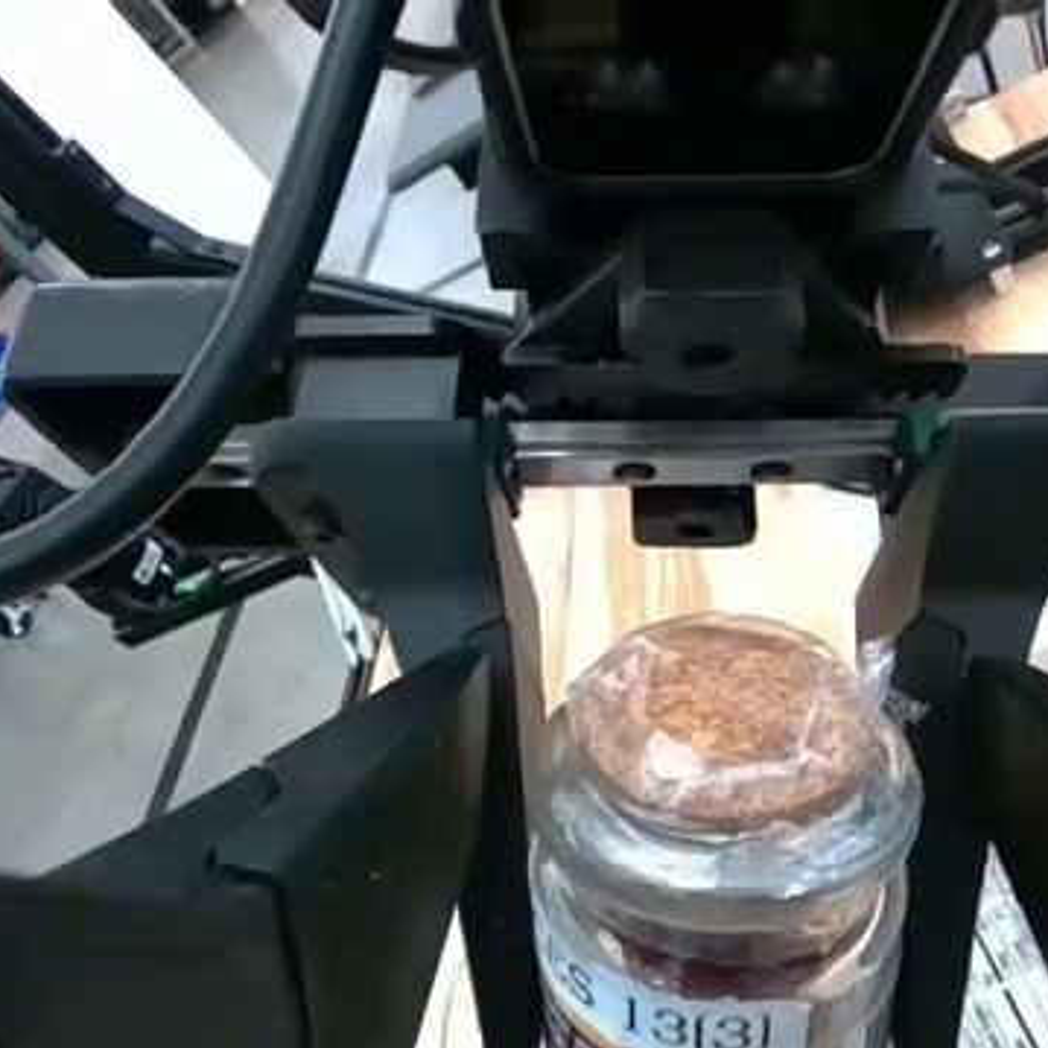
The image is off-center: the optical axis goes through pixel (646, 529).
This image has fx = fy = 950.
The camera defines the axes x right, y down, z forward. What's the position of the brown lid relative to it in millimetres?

[7, 18, 90]

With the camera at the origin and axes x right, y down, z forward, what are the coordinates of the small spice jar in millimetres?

[7, 25, 82]

